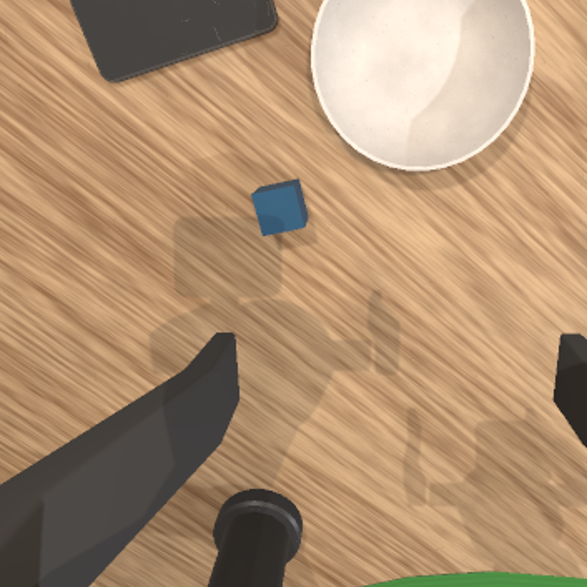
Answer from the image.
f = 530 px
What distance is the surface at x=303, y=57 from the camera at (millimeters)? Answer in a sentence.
It's roughly 413 mm from the lens.
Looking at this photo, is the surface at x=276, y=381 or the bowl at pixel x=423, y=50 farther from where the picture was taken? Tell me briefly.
The surface at x=276, y=381.
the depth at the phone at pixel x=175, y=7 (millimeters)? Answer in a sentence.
It's 405 mm away.
